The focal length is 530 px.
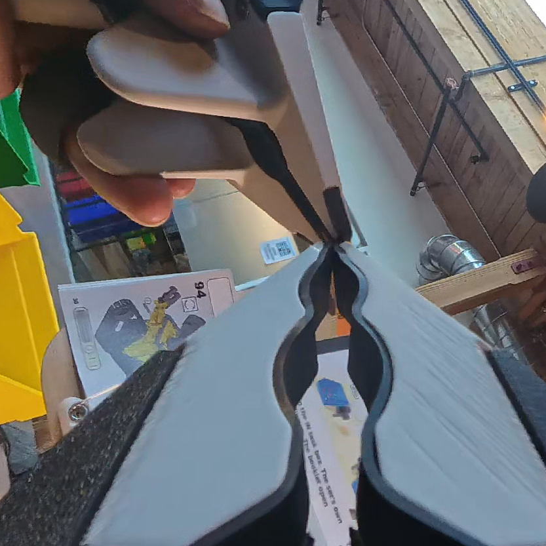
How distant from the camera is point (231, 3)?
15.1 centimetres

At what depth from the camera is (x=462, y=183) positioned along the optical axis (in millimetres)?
4713

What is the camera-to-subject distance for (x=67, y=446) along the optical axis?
0.263 ft

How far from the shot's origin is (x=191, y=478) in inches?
2.86

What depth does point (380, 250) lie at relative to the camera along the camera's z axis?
14.838 ft

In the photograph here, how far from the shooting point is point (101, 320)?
0.390 metres

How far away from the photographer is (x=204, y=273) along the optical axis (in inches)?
17.05

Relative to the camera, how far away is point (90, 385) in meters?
0.359

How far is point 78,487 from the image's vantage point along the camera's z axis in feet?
0.241
